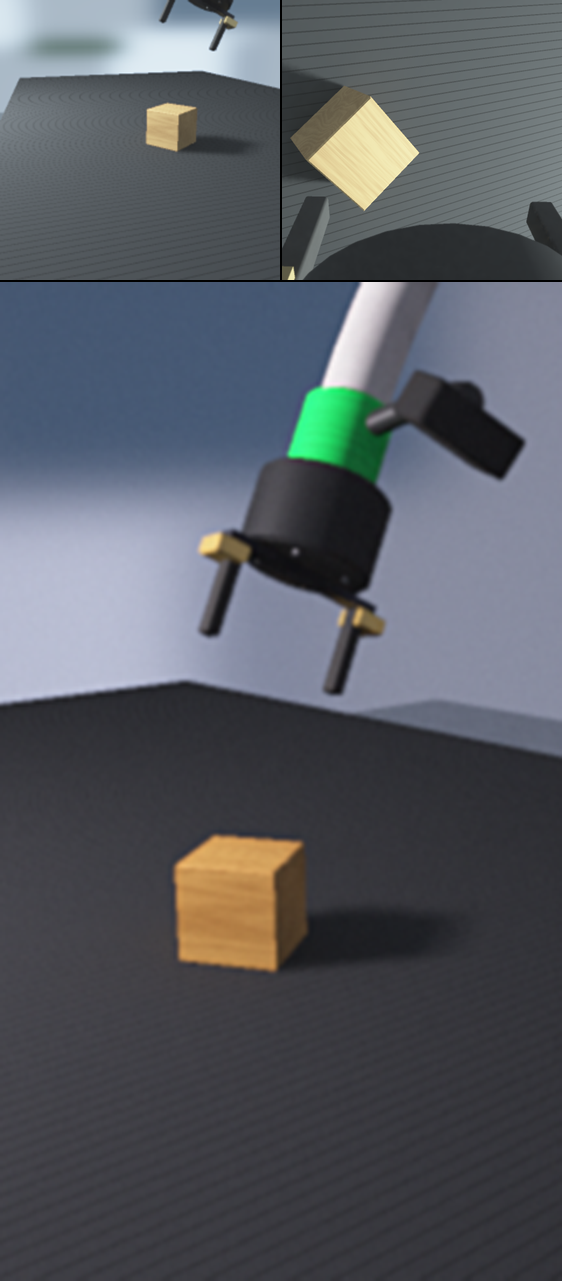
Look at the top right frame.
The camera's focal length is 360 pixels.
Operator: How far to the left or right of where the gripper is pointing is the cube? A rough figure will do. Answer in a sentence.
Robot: It comes to 43 millimetres left.
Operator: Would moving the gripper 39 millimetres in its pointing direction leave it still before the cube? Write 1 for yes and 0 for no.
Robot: 1
